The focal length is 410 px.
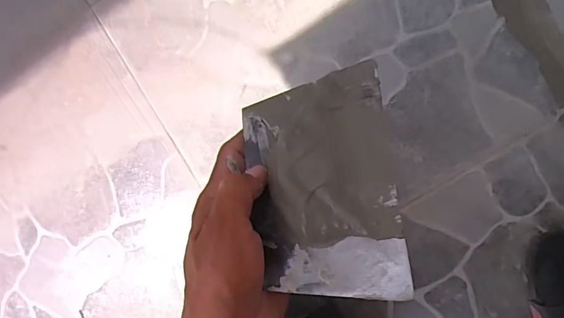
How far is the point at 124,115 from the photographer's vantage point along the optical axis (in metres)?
0.503

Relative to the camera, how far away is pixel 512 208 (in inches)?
17.47

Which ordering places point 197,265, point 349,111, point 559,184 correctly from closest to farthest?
1. point 197,265
2. point 349,111
3. point 559,184

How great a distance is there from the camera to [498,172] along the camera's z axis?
44.3cm

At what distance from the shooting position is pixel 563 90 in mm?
429

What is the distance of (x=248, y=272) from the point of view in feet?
0.753

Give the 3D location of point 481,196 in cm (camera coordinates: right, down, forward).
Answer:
(21.8, 4.1, 44.7)

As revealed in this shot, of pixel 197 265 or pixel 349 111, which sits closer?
pixel 197 265

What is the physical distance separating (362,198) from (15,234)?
19.51 inches

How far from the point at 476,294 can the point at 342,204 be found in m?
0.307

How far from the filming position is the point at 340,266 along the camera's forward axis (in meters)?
0.236

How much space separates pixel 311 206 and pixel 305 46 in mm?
274

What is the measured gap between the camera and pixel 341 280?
234 millimetres

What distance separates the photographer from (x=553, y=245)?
41.6 centimetres

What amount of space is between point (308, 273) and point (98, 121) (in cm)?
37.9

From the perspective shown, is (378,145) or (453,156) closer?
(378,145)

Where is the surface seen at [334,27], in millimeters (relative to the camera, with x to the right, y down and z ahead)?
(58, -148, 460)

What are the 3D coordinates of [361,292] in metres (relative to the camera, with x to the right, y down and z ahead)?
(0.044, 0.074, 0.228)

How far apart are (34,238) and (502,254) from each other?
565 millimetres

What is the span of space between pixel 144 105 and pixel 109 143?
6.6 cm

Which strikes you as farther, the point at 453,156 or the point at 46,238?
the point at 46,238

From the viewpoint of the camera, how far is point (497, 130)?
1.446 ft

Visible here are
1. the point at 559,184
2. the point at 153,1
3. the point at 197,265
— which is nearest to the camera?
the point at 197,265
